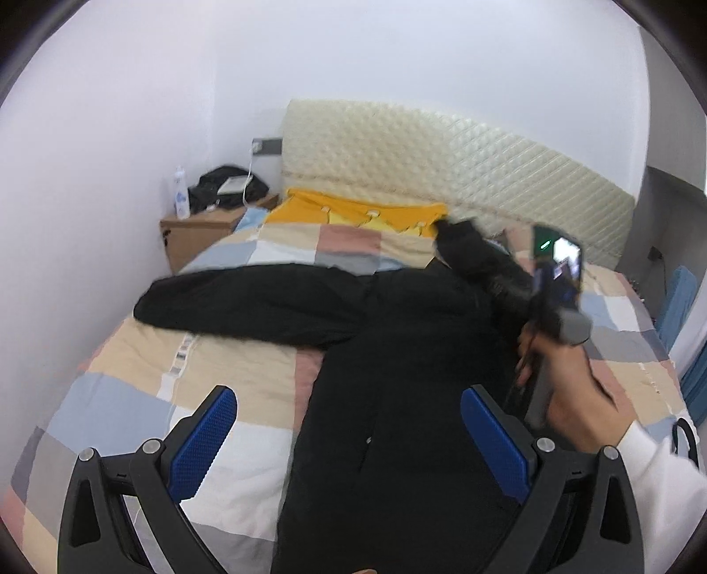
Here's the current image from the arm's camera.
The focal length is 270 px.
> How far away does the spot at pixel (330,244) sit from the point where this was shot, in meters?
~0.767 meters
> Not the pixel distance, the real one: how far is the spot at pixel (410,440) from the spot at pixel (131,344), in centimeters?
~52.6 centimeters
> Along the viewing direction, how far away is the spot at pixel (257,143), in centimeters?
~108.9 centimeters
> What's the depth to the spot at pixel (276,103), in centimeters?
~95.5 centimeters
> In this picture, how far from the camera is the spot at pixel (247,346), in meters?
~0.449 meters
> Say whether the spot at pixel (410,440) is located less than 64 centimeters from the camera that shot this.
yep
